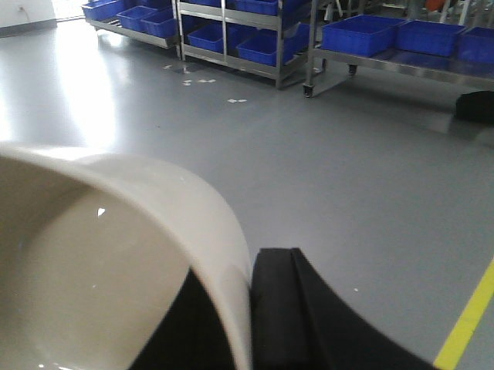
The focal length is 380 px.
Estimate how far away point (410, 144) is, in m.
2.255
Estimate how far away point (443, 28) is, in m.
2.599
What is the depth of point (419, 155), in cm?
214.8
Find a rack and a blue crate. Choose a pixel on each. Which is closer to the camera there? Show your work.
Rack: pixel (446, 69), depth ≈ 229.8 cm
Blue crate: pixel (429, 38), depth ≈ 256.8 cm
Compare the depths: 229.8 < 256.8
Closer: rack
